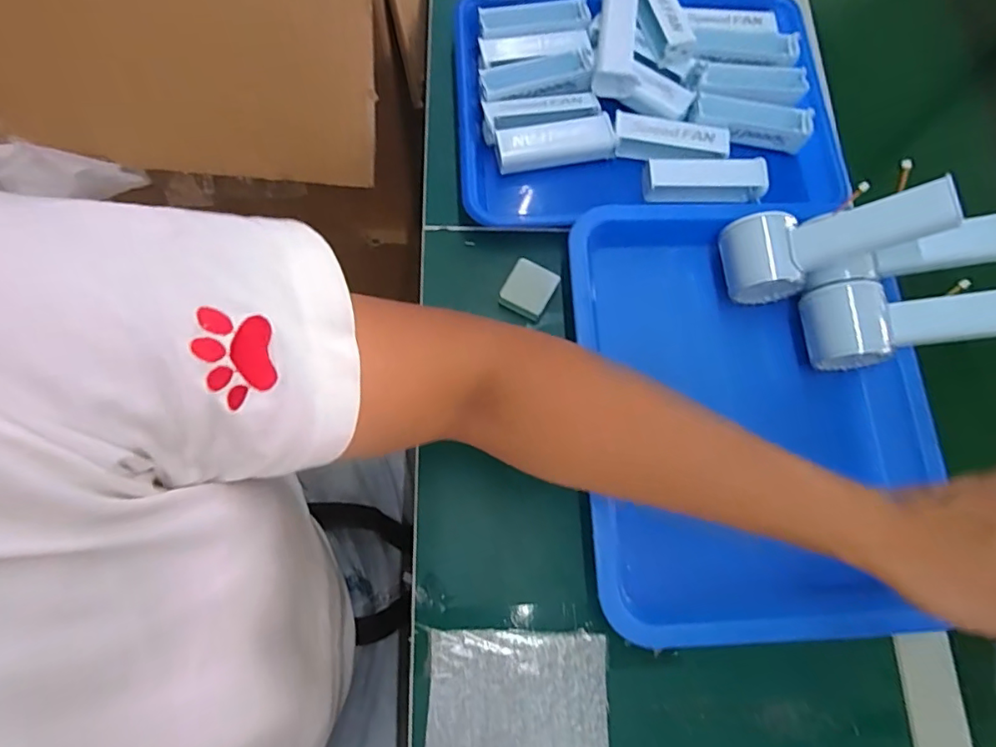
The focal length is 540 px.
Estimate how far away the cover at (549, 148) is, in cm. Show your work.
Endpoints: (496, 154), (614, 134)
Real size ≈ 10.5 cm
Apparent size = √((614 − 496)² + (154 − 134)²) = 120 px
Distance from the camera = focal length × real size / apparent size = 540 × 10.5 / 120 = 47.2 cm
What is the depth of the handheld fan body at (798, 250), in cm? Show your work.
Endpoints: (723, 269), (961, 209)
Real size ≈ 18.6 cm
Apparent size = √((961 − 723)² + (269 − 209)²) = 245 px
Distance from the camera = focal length × real size / apparent size = 540 × 18.6 / 245 = 41.0 cm
